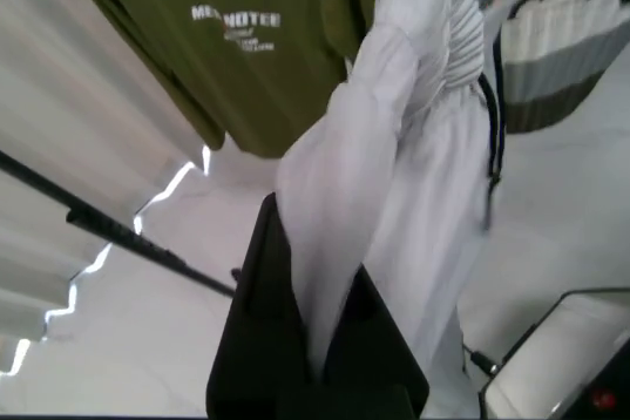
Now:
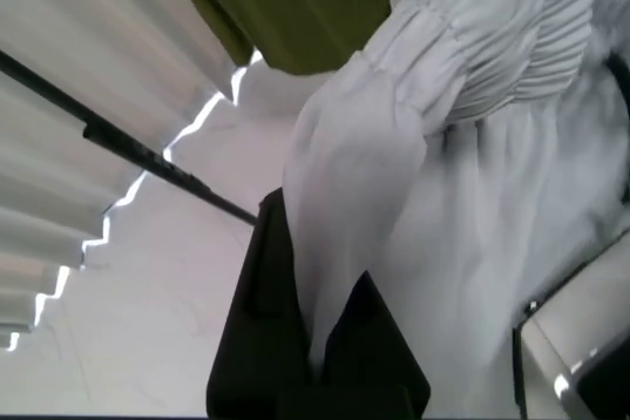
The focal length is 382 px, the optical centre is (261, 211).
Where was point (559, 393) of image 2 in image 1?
out of view
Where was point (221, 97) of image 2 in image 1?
[191, 167]
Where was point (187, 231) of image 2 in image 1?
[157, 299]
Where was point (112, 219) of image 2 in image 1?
[78, 288]
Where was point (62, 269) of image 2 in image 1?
[22, 342]
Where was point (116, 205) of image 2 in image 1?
[84, 272]
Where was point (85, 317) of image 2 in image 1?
[45, 395]
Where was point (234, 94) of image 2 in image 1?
[204, 164]
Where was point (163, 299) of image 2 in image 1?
[132, 372]
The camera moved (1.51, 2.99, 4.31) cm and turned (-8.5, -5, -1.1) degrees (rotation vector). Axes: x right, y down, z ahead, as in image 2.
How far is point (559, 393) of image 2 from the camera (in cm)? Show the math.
In image 1: out of view, so can't triangulate
Estimated depth ~ 57.6 cm
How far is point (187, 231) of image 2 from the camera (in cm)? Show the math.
In image 1: (157, 299)
Lens distortion: small
Without the rotation = (157, 299) rotated by (8.5, 5, 1.1) degrees = (193, 238)
Shift in y = 238 - 231 = 7 px, too small to triangulate
Estimated depth ~ 140.2 cm
